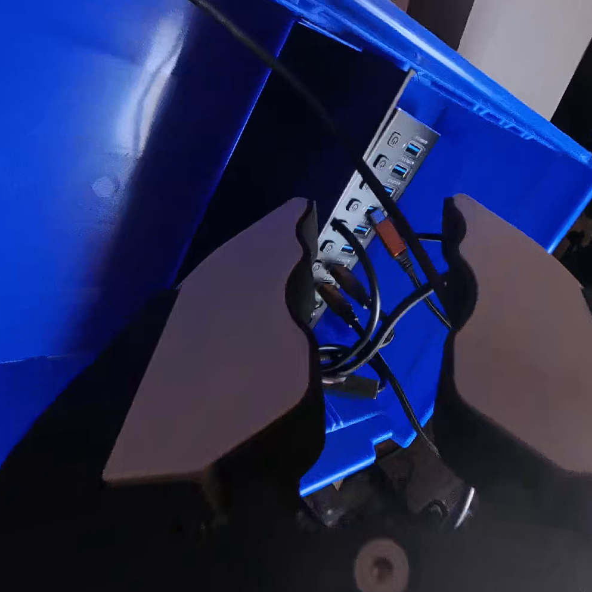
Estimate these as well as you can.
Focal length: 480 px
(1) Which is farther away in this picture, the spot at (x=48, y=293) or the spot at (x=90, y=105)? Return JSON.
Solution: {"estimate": "spot at (x=48, y=293)"}
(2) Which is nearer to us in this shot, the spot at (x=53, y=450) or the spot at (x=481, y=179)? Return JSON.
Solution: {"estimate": "spot at (x=53, y=450)"}
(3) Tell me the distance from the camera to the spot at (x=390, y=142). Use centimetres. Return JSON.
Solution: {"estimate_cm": 23.7}
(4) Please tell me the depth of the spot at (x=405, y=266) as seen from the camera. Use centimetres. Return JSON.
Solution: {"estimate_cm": 27.1}
